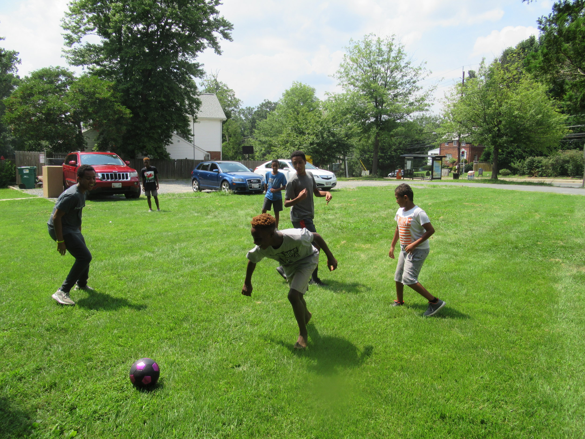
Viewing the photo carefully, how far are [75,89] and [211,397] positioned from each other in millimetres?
27210

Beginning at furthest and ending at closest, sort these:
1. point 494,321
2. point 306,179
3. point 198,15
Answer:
point 198,15
point 306,179
point 494,321

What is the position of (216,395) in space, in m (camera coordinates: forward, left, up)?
(2.97, 0.60, -1.39)

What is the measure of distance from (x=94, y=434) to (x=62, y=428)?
0.26m

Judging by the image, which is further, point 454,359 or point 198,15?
point 198,15

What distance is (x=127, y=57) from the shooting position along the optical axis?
27.2m

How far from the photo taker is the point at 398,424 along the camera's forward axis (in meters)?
2.69

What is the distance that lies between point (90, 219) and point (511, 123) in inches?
1169

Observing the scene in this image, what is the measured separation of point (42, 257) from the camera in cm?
661

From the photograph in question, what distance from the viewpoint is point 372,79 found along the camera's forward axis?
128ft

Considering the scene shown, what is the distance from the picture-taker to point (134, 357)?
11.4ft

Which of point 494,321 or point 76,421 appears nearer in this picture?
point 76,421

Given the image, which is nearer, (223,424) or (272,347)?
(223,424)

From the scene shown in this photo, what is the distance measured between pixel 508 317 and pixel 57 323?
511cm

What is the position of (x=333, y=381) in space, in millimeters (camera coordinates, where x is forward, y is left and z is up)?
(3213, -351, -1388)

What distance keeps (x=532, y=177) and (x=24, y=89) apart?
1832 inches

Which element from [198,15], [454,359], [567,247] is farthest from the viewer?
[198,15]

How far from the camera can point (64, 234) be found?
472 centimetres

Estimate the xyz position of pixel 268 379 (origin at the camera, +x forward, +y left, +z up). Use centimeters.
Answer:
(319, 20, -136)

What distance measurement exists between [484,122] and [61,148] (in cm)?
3182

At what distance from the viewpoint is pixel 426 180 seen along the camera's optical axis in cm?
3469

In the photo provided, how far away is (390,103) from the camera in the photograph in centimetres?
3850

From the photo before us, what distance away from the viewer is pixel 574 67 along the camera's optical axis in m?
6.21
